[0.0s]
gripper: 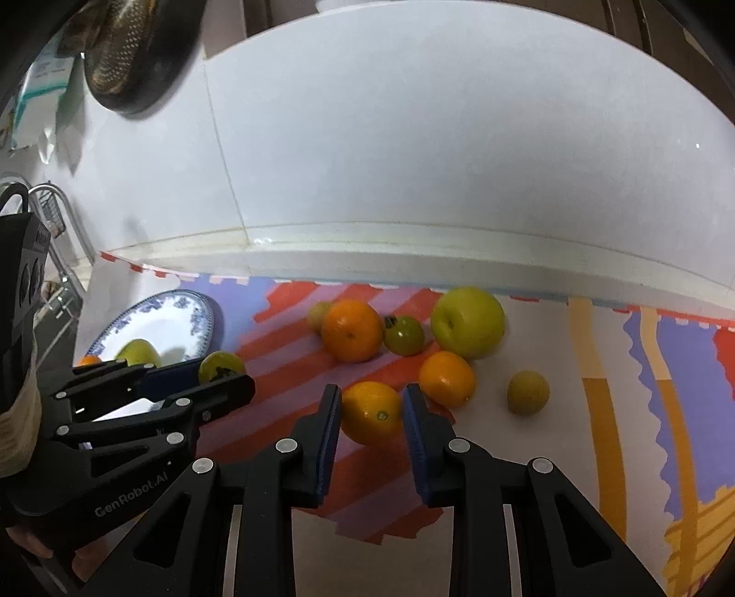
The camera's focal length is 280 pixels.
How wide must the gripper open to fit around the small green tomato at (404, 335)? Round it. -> The small green tomato at (404, 335): about 3 centimetres.
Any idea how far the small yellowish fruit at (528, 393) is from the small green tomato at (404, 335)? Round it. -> About 9 centimetres apart.
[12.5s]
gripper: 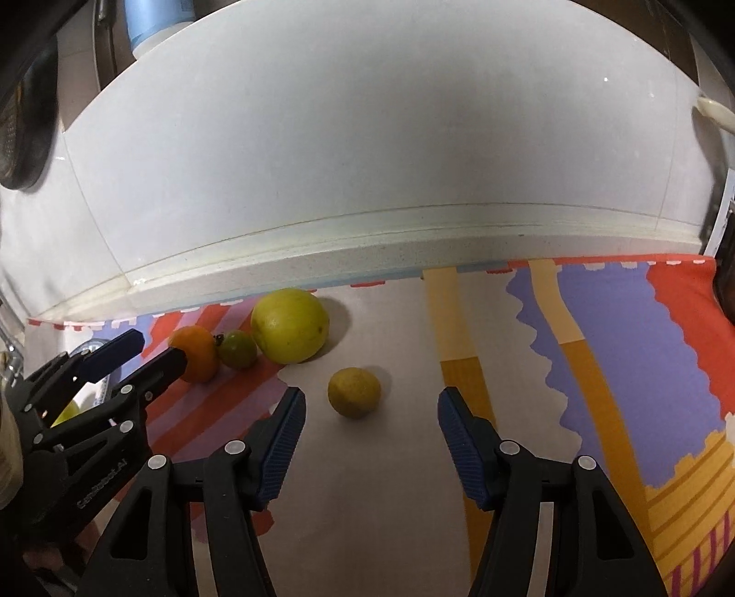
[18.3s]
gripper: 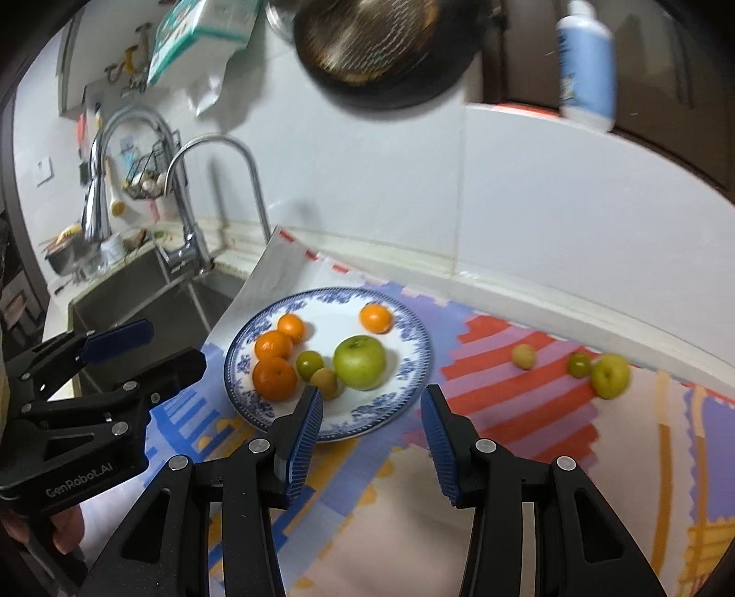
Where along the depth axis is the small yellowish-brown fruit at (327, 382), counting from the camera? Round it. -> About 24 centimetres from the camera.
